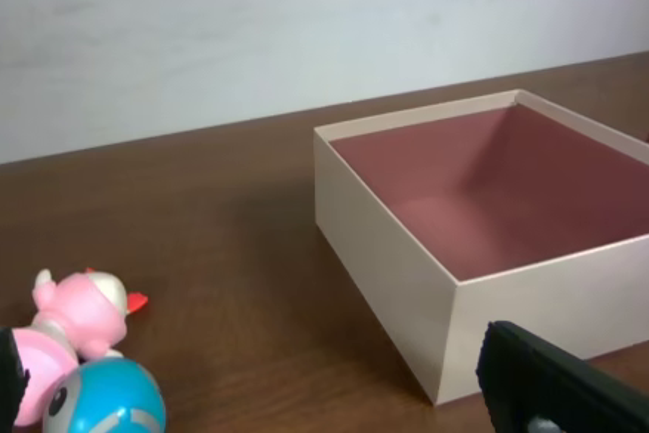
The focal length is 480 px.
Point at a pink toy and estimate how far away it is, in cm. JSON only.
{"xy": [85, 305], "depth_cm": 30.4}
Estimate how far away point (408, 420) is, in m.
0.26
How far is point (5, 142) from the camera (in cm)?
58.9
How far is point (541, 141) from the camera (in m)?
0.39
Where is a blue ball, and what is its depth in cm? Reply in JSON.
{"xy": [104, 410], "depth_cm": 22.0}
